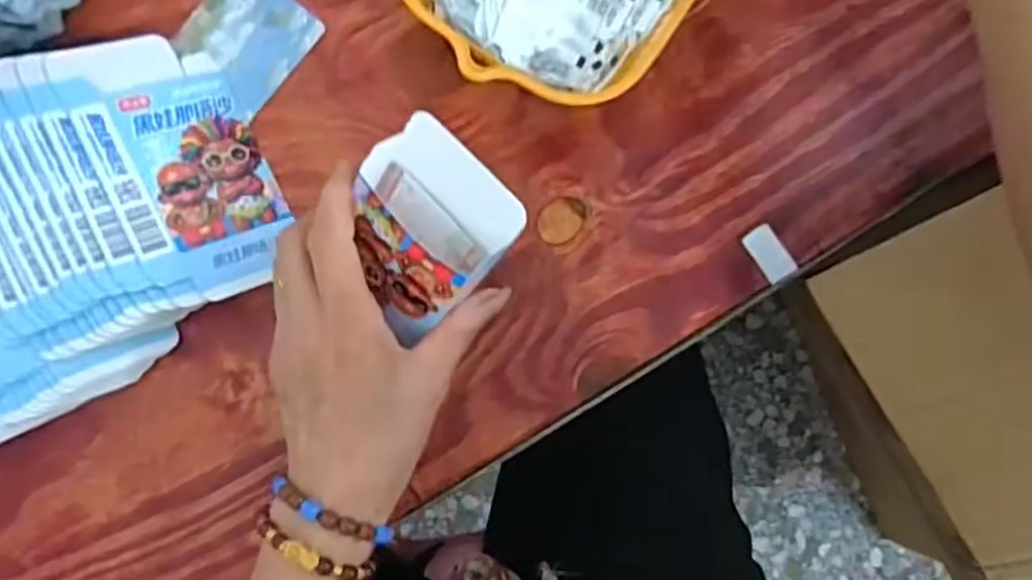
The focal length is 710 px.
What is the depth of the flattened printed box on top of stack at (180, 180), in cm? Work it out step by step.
Edge pixels: (118, 42), (249, 290)
Physical size ≈ 15.0 cm
Size in the image = √((249 − 118)² + (290 − 42)²) = 280 px
Distance = focal length × physical size / size in the image = 710 × 15.0 / 280 = 38.0 cm
